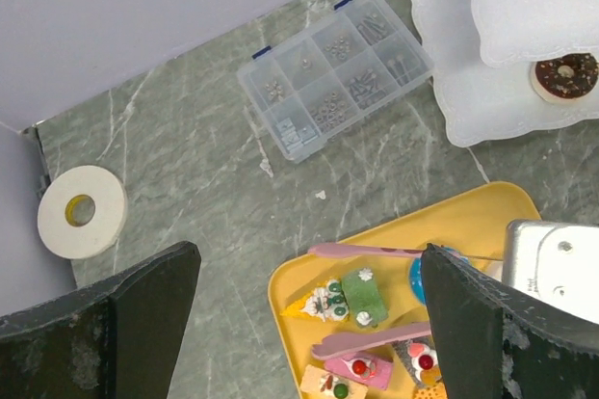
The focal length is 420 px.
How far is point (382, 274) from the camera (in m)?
0.463
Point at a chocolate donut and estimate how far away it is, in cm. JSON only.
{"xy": [564, 75], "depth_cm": 47.0}
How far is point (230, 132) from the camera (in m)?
0.534
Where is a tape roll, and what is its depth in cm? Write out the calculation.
Pixel: (77, 237)
Edges: (82, 166), (82, 258)
Size in the image = 258 - 166 = 92 px
Physical size ~ 12.1 cm
Distance from the camera = focal length * physical size / size in the image = 420 * 12.1 / 92 = 55.2 cm
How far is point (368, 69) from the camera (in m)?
0.483
